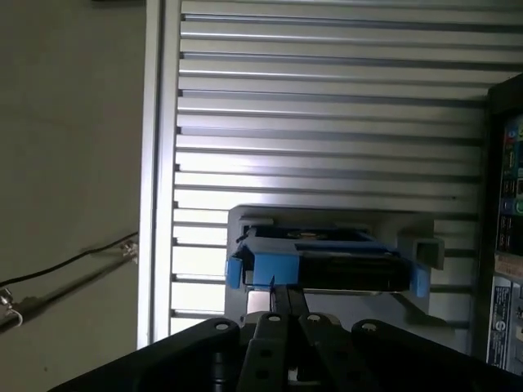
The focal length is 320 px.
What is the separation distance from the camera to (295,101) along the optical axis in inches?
13.38

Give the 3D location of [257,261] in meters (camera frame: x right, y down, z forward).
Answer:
(-0.004, 0.036, 0.185)

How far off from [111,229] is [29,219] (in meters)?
0.31

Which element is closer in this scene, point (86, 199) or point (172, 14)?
point (172, 14)

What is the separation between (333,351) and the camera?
0.09m

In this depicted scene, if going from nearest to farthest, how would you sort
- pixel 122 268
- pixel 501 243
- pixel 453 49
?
pixel 501 243, pixel 453 49, pixel 122 268

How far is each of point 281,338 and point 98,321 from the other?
130.2 cm

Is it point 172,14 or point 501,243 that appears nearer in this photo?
point 501,243

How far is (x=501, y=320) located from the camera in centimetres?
32.2

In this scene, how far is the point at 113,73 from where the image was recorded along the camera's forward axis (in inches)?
44.99

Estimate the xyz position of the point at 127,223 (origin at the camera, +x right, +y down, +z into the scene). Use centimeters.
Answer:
(-48.9, 9.2, 115.2)

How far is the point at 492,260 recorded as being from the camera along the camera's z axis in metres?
0.32

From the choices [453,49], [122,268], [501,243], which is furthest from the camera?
[122,268]

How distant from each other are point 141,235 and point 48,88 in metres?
1.13

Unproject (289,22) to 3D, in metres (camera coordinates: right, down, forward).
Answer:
(0.028, -0.186, 0.337)

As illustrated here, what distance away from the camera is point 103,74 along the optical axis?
1.15m

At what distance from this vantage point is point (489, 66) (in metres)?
0.33

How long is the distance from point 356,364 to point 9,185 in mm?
1448

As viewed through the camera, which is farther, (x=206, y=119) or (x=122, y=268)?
(x=122, y=268)

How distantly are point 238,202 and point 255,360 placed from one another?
26.5cm

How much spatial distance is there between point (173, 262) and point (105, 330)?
103.6 centimetres

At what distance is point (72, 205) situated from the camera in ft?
3.80

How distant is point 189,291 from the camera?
34.8 cm
